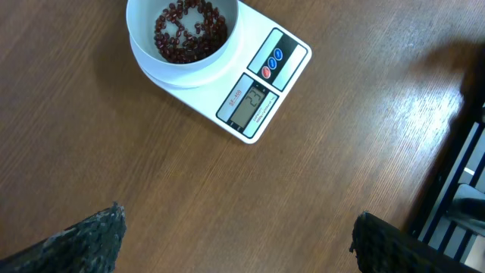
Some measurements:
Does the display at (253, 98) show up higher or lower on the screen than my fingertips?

In the frame, the display at (253, 98) appears higher than the fingertips.

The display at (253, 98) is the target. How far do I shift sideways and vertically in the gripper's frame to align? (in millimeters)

Aligning the claw with the display at (253, 98) in the end effector's frame takes 14 mm to the right and 23 mm down.

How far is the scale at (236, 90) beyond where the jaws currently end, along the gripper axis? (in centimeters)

It's 23.7 cm.

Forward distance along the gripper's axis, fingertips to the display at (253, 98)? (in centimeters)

Looks like 23.4 cm.

